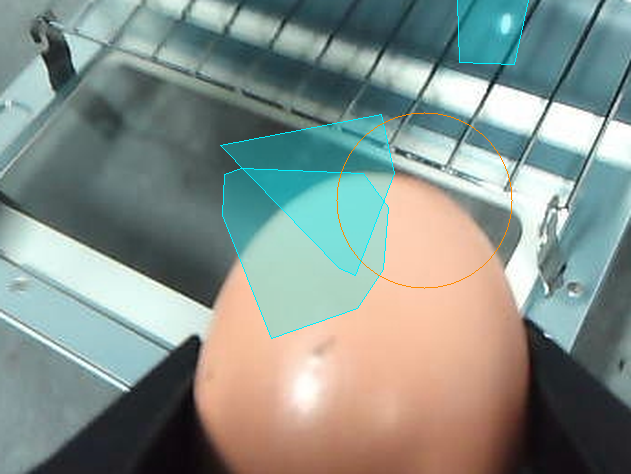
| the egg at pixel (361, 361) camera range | 8.9 cm |
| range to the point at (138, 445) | 9.1 cm |
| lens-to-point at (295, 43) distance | 39.2 cm |
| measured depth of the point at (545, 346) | 11.1 cm |
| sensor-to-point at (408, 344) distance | 9.0 cm |
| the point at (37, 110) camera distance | 45.0 cm |
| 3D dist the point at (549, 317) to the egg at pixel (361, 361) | 24.4 cm |
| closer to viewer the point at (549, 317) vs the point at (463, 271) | the point at (463, 271) |
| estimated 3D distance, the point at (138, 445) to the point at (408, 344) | 3.0 cm |
